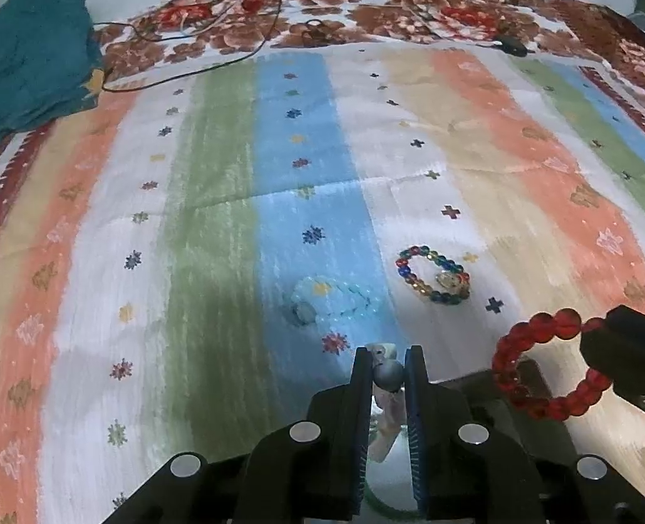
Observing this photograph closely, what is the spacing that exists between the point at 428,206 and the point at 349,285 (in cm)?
12.6

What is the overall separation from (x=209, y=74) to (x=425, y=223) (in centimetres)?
48.7

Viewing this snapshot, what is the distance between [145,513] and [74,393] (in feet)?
0.966

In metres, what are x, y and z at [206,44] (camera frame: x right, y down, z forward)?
(-0.259, -0.448, 0.689)

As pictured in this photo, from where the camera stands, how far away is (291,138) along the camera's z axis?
1.556 feet

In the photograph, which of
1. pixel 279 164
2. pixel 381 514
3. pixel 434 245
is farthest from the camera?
pixel 279 164

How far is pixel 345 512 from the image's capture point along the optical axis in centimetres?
6.1

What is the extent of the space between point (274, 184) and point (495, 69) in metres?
0.508

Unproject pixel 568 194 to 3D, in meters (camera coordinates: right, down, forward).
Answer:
(0.297, -0.085, 0.395)

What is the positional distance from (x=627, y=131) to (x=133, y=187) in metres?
0.805

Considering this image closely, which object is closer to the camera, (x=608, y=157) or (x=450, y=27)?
(x=608, y=157)

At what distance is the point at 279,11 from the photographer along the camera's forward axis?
2.488ft

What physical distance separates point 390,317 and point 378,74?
1.485 ft

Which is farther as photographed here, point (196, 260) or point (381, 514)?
point (196, 260)

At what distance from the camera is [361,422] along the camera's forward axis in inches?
3.30

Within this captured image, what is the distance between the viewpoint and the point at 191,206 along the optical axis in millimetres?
404

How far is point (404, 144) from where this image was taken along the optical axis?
0.451 metres

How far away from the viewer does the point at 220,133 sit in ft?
1.607

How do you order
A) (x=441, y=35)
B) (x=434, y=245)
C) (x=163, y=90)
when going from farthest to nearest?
(x=441, y=35)
(x=163, y=90)
(x=434, y=245)

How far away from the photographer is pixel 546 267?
0.333 metres

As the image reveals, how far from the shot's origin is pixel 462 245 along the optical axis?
1.157 ft

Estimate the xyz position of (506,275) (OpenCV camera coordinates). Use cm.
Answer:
(17.0, 1.3, 33.0)
